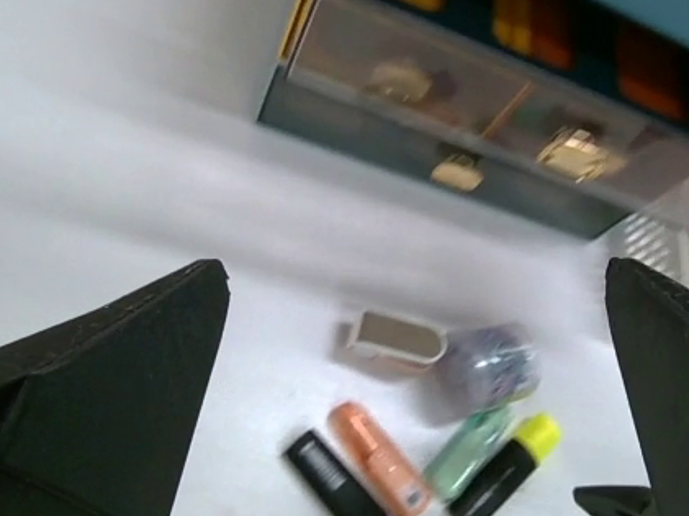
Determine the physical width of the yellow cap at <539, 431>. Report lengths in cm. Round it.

3

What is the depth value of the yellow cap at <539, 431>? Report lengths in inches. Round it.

19

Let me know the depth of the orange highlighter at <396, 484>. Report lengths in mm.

410

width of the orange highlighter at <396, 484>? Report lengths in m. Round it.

0.03

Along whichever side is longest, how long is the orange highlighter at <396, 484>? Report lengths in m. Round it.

0.08

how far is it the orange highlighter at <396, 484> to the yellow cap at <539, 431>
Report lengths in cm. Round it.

12

